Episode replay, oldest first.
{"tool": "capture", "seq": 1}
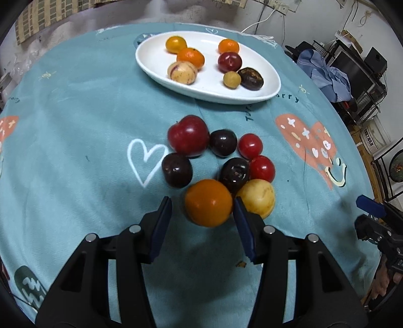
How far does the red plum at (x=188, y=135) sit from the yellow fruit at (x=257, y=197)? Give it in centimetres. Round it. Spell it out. Eight centimetres
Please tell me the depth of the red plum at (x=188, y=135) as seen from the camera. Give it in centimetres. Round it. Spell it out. Thirteen centimetres
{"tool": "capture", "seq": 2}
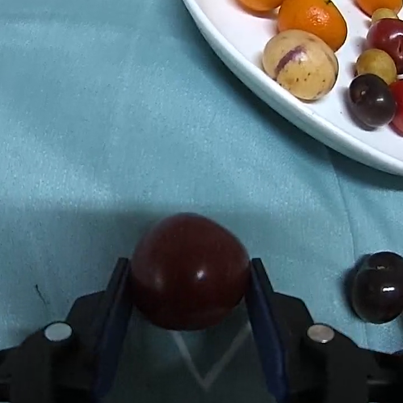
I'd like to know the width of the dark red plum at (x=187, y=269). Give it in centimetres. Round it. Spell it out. Four centimetres
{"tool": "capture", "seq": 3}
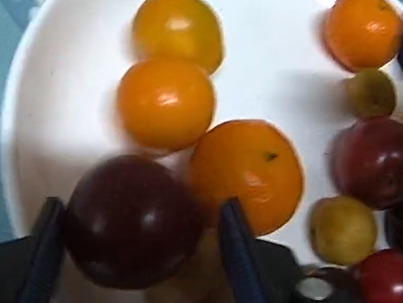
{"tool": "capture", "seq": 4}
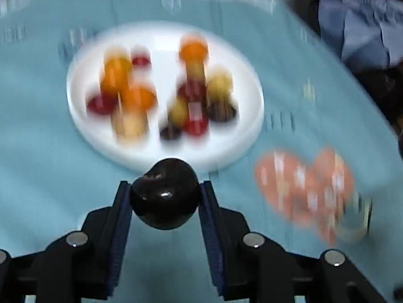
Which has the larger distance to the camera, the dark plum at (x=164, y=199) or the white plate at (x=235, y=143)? The white plate
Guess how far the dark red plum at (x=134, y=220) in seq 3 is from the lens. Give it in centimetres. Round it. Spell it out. Ten centimetres
